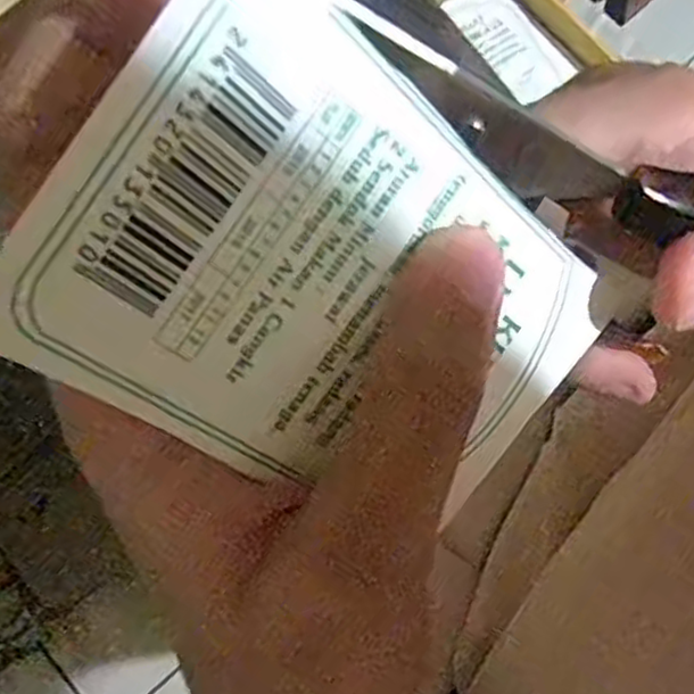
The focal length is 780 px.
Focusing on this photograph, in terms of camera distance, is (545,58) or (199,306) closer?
(199,306)

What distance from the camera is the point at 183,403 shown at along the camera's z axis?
109 mm

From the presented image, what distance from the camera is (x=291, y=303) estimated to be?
0.366ft

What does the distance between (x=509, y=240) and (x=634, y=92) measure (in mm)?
49

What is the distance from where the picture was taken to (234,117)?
0.332 ft

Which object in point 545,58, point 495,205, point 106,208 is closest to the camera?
point 106,208

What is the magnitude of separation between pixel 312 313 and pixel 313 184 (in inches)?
0.69

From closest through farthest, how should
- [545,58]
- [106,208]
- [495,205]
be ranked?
[106,208]
[495,205]
[545,58]

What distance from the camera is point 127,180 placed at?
9.8cm

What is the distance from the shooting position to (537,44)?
385mm

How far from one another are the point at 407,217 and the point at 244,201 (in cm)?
2.4

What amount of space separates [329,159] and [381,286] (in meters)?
0.019

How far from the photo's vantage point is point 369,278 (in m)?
0.115

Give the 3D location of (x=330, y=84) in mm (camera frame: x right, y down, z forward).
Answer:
(-2, -33, 105)

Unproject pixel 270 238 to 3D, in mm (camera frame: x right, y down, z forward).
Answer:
(-10, -14, 107)

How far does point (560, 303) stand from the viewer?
0.128 meters

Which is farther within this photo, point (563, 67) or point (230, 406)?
point (563, 67)

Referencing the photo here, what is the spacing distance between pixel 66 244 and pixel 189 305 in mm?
16

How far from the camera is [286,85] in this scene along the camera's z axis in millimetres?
103

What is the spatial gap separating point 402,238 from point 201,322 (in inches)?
1.24

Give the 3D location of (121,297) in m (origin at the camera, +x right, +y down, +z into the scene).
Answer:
(-0.028, -0.006, 0.101)

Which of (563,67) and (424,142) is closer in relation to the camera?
(424,142)

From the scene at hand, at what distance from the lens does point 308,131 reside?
0.347ft
